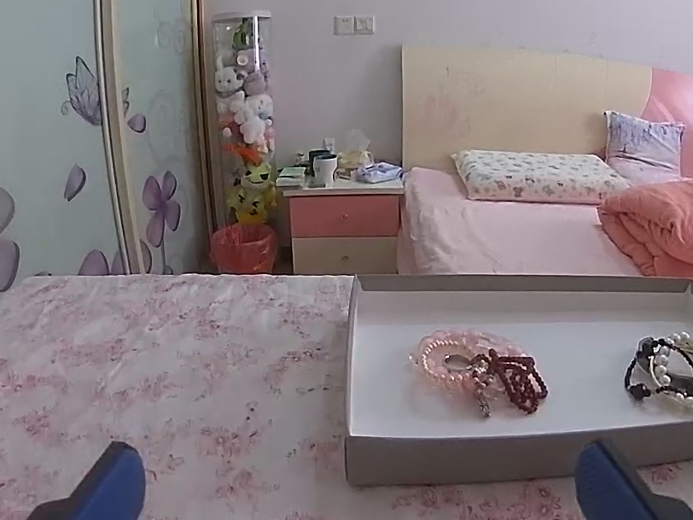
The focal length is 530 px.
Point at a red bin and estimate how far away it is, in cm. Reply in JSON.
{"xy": [241, 249], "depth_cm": 196.8}
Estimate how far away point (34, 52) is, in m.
0.971
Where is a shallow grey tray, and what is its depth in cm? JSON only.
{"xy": [492, 455], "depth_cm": 25.5}
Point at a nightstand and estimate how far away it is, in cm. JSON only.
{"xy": [343, 224], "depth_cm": 206.1}
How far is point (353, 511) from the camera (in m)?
0.253
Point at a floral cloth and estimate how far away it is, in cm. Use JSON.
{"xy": [108, 394], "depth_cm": 33.9}
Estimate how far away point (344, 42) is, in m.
2.077
